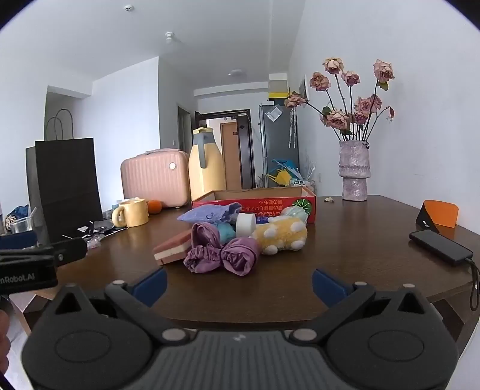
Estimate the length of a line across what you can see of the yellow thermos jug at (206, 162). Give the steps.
Actual size ≈ 13.2 cm
Endpoints: (188, 164), (223, 161)
Size in the image = √((223 − 188)² + (164 − 161)²) = 35 px
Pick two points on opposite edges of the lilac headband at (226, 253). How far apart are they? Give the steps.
Actual size ≈ 10.3 cm
Endpoints: (191, 245), (256, 261)
Size in the image = √((256 − 191)² + (261 − 245)²) = 67 px
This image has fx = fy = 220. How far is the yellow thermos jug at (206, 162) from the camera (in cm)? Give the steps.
Depth = focal length × actual size / size in the image = 220 × 13.2 / 35 = 83.0 cm
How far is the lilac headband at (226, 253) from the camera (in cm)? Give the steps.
Depth = focal length × actual size / size in the image = 220 × 10.3 / 67 = 33.8 cm
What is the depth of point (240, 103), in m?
4.632
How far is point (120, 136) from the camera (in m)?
2.890
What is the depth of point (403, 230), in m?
0.440
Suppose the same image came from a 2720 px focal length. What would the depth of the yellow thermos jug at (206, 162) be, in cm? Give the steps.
Depth = focal length × actual size / size in the image = 2720 × 13.2 / 35 = 1025.8 cm
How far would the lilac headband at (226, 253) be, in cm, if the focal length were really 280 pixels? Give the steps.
Depth = focal length × actual size / size in the image = 280 × 10.3 / 67 = 43.0 cm
